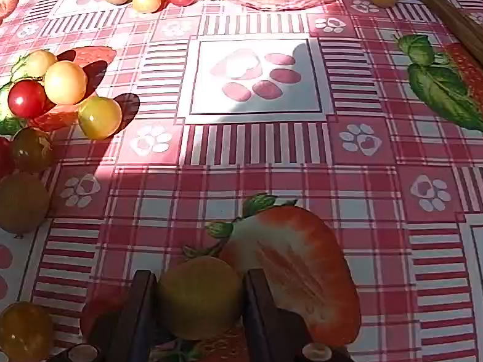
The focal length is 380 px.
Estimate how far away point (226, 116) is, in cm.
17.6
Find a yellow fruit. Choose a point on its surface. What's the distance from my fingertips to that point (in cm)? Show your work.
Where the fingertips would meet: at (200, 291), depth ≈ 12.9 cm
Yellow fruit: at (199, 295), depth ≈ 10.9 cm
Forward = object depth - fingertip depth = 10.9 - 12.9 = -2.0 cm
Right of the fingertips ≈ 0.0 cm
Down from the fingertips ≈ -0.4 cm
Total distance = sqrt(forward^2 + right^2 + down^2) = sqrt((-2.0)^2 + 0.0^2 + (-0.4)^2) = 2.0 cm
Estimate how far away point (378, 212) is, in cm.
13.8
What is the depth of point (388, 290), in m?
0.120
